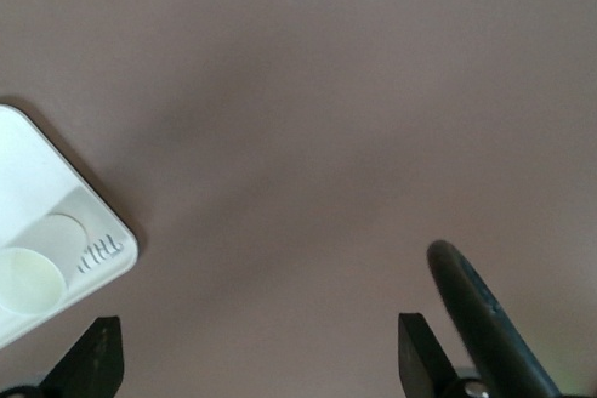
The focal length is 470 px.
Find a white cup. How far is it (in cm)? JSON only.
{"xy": [24, 276], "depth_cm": 44.4}
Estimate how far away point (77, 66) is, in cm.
44.2
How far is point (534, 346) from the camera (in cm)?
57.6
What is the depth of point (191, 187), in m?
0.490
